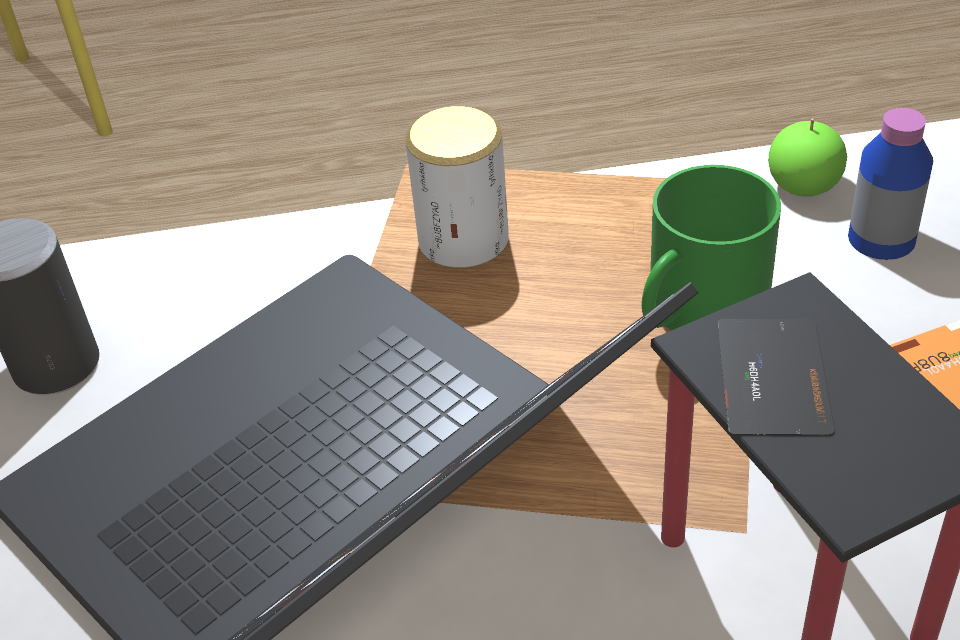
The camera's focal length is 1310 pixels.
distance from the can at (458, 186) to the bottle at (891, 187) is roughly 323 mm
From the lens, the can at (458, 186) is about 986 mm away.
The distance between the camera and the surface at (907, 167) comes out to 967 mm.
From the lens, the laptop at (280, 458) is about 899 mm away.
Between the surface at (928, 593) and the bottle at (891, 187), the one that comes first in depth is the surface at (928, 593).
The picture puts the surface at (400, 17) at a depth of 2852 mm.
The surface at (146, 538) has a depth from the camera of 857 mm.
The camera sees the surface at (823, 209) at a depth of 1073 mm.
